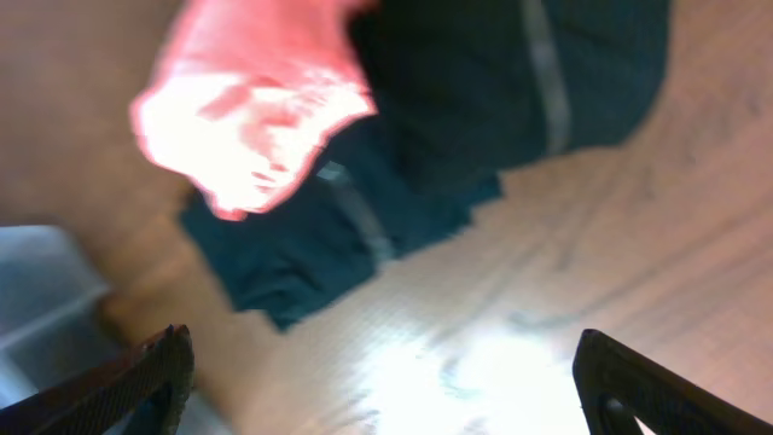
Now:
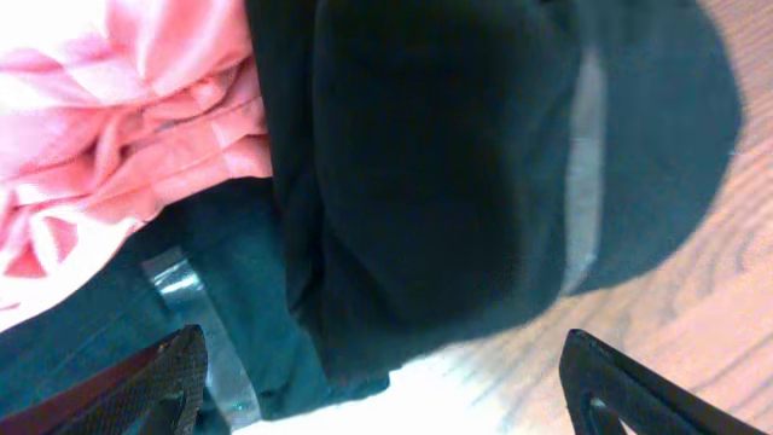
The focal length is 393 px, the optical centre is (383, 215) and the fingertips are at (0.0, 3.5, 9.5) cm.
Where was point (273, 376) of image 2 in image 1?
[395, 226]
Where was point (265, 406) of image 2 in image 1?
[394, 246]
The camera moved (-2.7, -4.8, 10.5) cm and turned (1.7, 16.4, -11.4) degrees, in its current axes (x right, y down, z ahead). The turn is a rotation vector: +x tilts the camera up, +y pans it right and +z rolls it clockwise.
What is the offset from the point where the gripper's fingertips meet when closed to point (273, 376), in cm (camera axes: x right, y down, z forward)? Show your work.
Match in image 1: (395, 226)
Lens distortion: small
Without the rotation = (395, 226) rotated by (-1.7, -16.4, 11.4) degrees = (277, 229)
Parallax in y = 229 - 376 = -147 px
Pixels from centre = 229 - 215 = 14 px
Depth = (focal length * move down - pixels from centre * move ahead) / parallax = (393 * (-4.8) - 14 * 10.5) / (-147) = (-1886.4 - 147) / (-147) = -2033.4 / (-147) = 13.8 cm
Right of the camera = (x - centre x) * depth / focal length = (273 - 383) * 13.8 / 393 = -3.9 cm
Down from the camera = (y - centre y) * depth / focal length = (376 - 215) * 13.8 / 393 = 5.7 cm
From the fingertips = (right, down, depth) - fingertips = (-3.9, 5.7, 13.8) - (0.0, 3.5, 9.5) = (-3.9, 2.2, 4.3) cm
Between the fingers? no
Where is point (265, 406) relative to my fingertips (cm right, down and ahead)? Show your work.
Match in image 1: (394, 246)
Lens distortion: small
Without the rotation = (394, 246) rotated by (-1.7, -16.4, 11.4) degrees = (272, 249)
Parallax in y = 249 - 406 = -157 px
Pixels from centre = 249 - 215 = 34 px
Depth = (focal length * move down - pixels from centre * move ahead) / parallax = (393 * (-4.8) - 34 * 10.5) / (-157) = (-1886.4 - 357) / (-157) = -2243.4 / (-157) = 14.3 cm
Right of the camera = (x - centre x) * depth / focal length = (265 - 383) * 14.3 / 393 = -4.3 cm
Down from the camera = (y - centre y) * depth / focal length = (406 - 215) * 14.3 / 393 = 6.9 cm
From the fingertips = (right, down, depth) - fingertips = (-4.3, 6.9, 14.3) - (0.0, 3.5, 9.5) = (-4.3, 3.4, 4.8) cm
Between the fingers? no
